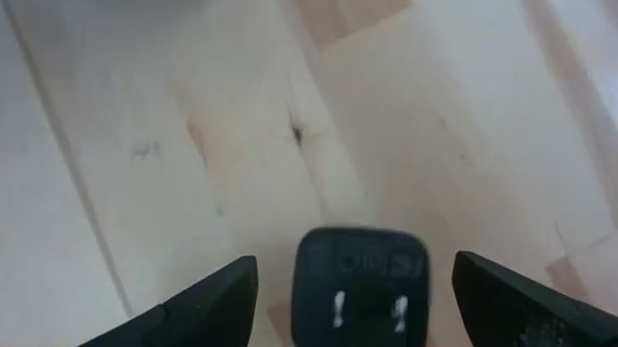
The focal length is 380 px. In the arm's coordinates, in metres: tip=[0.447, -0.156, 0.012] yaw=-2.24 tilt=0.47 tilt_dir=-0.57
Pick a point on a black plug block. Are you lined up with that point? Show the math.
Black plug block: at (359, 294)
Going straight down, the gripper lands at: (361, 267)
Gap right in the image: about -0.001 m
Gap up in the image: about -0.005 m
Image right, in the arm's axes = (cos(yaw), sin(yaw)) = (cos(-2.24), sin(-2.24)) = (-0.620, -0.784)
Image up, in the arm's axes = (-sin(yaw), cos(yaw)) = (0.784, -0.620)
Move = gap right * image right + gap up * image up = -0.001 * (-0.620, -0.784) + (-0.005) * (0.784, -0.620) = (-0.003, 0.004) m
Target = tip + move = (0.447, -0.156) + (-0.003, 0.004) = (0.444, -0.152) m
Distance to move = sqrt((-0.003)^2 + 0.004^2) = 0.005 m
Lined up (within 0.02 m)? 0.005 < 0.02, so yes
